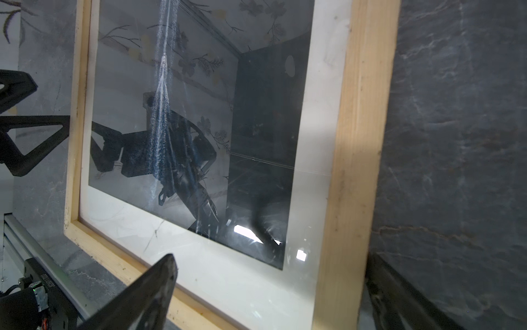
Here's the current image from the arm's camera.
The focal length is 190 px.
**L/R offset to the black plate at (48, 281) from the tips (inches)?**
Estimate: 14.1 inches left.

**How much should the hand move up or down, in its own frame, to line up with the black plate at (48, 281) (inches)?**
Move 8.5 inches down.

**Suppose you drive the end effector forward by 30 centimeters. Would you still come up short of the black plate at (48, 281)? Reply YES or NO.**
NO

